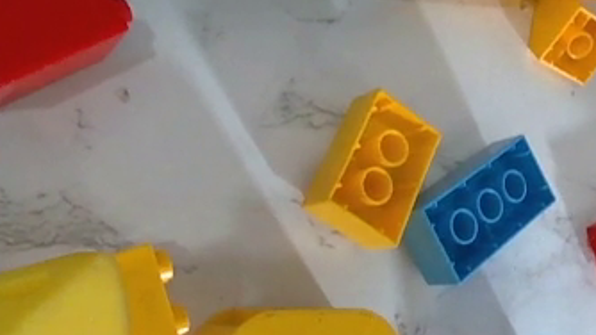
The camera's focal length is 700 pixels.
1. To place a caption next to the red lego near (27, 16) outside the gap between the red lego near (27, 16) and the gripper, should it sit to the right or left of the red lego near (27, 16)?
left
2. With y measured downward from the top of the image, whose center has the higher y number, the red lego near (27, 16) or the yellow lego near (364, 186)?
the yellow lego
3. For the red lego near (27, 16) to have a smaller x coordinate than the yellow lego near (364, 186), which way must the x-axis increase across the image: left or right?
right
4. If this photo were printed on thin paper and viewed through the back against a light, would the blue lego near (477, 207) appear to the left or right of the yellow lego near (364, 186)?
left
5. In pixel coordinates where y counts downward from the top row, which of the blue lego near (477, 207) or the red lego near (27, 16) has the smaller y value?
the red lego
